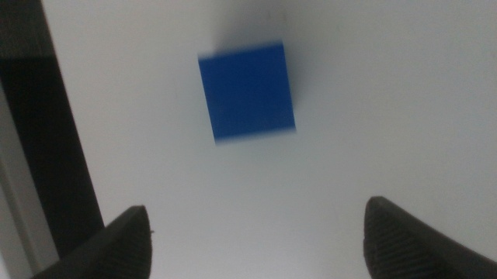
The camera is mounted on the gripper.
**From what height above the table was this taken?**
The lens's height over the table is 25.0 centimeters.

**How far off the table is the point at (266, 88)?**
Measured up from the table, the point at (266, 88) is at 5.1 centimeters.

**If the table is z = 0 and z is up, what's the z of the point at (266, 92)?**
Relative to the table, the height of the point at (266, 92) is 5.1 centimeters.

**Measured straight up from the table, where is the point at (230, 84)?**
The point at (230, 84) is 5.2 centimeters above the table.

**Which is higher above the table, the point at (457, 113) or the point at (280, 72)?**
Of the point at (457, 113) and the point at (280, 72), the point at (280, 72) is higher.

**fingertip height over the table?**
To bring its tips level with the table, the hand must descend 14.1 centimeters.

